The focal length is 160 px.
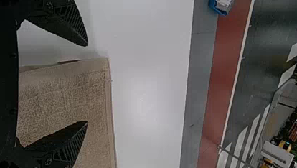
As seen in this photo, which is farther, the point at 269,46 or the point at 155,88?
the point at 269,46

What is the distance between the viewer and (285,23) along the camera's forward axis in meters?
3.65

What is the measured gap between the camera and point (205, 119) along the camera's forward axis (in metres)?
2.40

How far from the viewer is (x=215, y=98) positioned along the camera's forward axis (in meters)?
2.39

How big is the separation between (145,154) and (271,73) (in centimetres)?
518.4

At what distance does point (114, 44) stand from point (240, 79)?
317.0cm

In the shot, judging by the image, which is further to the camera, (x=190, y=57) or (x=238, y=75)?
(x=238, y=75)

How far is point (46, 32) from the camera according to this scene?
0.18 metres

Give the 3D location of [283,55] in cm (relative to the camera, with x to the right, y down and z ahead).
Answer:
(399.0, -83.7, 453.1)

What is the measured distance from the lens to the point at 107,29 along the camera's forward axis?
0.721ft

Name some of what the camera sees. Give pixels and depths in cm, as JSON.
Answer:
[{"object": "towel", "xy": [64, 94], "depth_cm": 20.5}]

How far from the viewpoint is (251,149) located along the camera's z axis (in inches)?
219.31

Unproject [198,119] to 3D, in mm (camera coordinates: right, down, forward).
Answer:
(719, 502, 2238)

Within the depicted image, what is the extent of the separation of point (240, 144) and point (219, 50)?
3557 mm

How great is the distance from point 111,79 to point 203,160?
318.1cm

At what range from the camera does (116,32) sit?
230 mm

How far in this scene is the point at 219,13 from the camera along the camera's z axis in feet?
5.46

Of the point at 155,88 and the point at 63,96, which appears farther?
the point at 155,88
